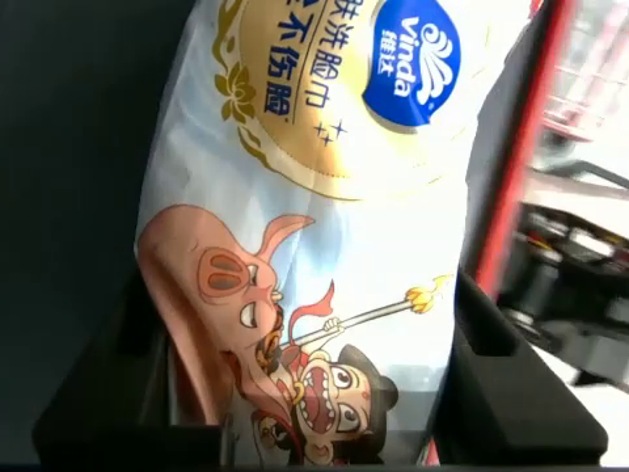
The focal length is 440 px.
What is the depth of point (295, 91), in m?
0.089
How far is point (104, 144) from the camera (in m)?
0.255
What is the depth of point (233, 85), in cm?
9.5
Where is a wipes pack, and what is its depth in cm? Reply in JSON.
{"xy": [305, 192], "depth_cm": 9.0}
